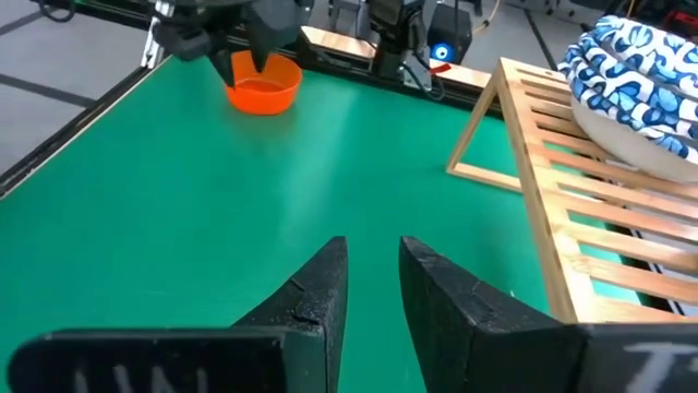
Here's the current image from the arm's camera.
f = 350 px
Along the viewing direction, how far away is the surface at (585,207)? Report lengths in inches. Just the number.
Answer: 9.7
From the camera, how far is the surface at (556,224)? Report lengths in inches. Just the number.
Answer: 9.1
Distance of the surface at (550,342) from the lens? Report lengths in inches. Just the number.
Answer: 1.7
How far do you reckon the surface at (550,342) is from the surface at (585,207)? Report lengths in inches. Just the number.
Answer: 9.8
Is the surface at (134,150) out past 12 inches from the camera? Write 1 for yes and 0 for no.
Answer: 1
